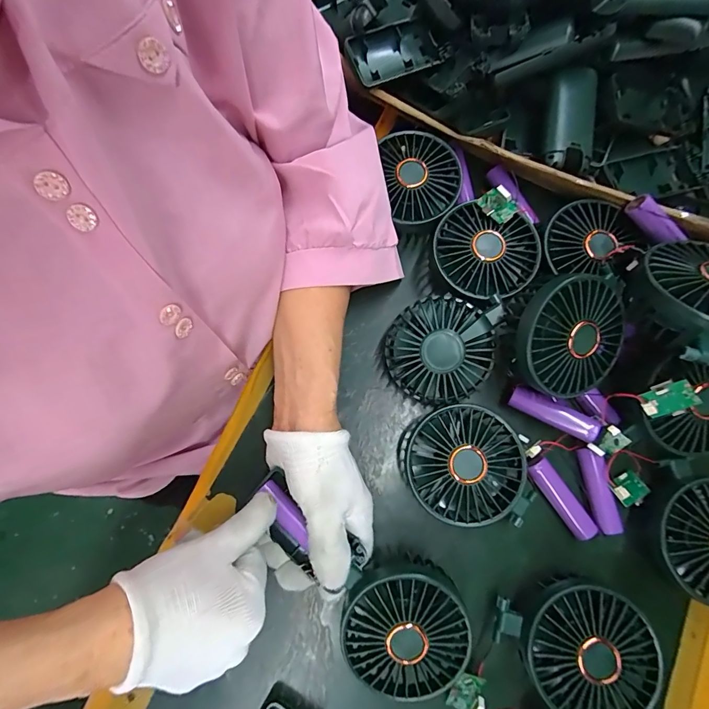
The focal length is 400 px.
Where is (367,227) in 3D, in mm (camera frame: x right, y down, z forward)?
(10, -95, 298)

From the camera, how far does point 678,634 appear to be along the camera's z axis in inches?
11.97

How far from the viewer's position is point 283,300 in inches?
12.12

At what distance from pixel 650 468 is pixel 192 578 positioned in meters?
0.340

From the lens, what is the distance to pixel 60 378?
0.210m

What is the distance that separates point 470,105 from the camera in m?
0.359

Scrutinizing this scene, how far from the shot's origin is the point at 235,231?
9.81 inches

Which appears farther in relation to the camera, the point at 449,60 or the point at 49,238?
the point at 449,60

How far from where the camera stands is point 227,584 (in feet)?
0.784

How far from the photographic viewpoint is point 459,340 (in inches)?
11.80

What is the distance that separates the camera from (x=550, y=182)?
341 mm

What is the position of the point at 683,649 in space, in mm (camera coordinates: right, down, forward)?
(250, 223, 302)

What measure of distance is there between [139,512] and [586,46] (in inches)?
45.79

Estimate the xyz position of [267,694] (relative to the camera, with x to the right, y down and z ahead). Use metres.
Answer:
(-0.066, 0.260, 0.304)

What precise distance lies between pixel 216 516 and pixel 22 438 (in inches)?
6.26

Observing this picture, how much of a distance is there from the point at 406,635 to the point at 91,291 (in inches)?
11.20

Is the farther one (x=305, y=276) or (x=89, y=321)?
(x=305, y=276)

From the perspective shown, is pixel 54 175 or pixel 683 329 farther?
pixel 683 329

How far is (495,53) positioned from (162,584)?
0.452 metres

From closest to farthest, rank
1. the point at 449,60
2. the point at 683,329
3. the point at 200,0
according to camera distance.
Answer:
the point at 200,0
the point at 683,329
the point at 449,60

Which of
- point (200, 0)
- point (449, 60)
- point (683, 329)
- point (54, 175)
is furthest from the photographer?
point (449, 60)

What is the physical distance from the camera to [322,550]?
10.37 inches

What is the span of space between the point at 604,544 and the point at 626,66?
401 mm
